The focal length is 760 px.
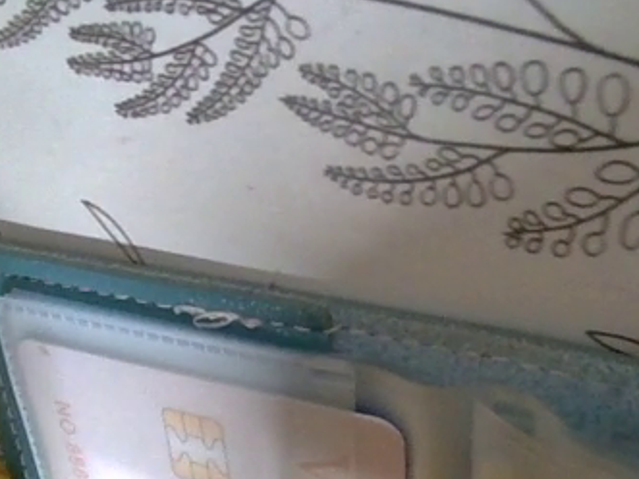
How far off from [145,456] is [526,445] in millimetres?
52

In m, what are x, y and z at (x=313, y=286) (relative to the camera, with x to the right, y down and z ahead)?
(-0.001, 0.005, 0.082)

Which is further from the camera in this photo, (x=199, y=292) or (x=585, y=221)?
(x=199, y=292)

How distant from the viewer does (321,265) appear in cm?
8.0

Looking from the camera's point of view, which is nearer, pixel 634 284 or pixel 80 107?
pixel 634 284

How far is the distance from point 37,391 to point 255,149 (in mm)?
53

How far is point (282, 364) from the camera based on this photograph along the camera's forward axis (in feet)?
0.273

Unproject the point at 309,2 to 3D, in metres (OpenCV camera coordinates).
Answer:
(-0.001, -0.021, 0.069)

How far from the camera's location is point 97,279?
0.306ft

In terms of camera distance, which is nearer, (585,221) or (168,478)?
(585,221)

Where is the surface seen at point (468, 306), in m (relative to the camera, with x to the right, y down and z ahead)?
(0.015, 0.007, 0.074)

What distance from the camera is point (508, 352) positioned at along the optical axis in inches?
2.84

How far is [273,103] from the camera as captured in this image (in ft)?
0.246

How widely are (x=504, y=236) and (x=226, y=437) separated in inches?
1.72

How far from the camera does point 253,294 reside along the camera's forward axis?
8.4cm

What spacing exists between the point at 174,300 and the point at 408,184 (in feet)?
0.108

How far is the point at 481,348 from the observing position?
73 mm

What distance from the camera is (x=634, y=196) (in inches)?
2.48

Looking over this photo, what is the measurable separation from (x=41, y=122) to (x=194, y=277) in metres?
0.026

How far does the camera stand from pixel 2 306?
0.101 metres
